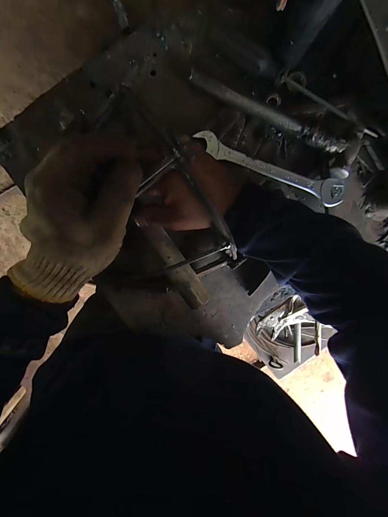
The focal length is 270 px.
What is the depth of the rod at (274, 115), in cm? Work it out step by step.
Edge pixels: (189, 78), (344, 150)
Real size ~ 21.6 cm
Size in the image = sqrt((344 - 189)**2 + (150 - 78)**2) = 171 px
Distance = focal length * real size / size in the image = 270 * 21.6 / 171 = 34.1 cm
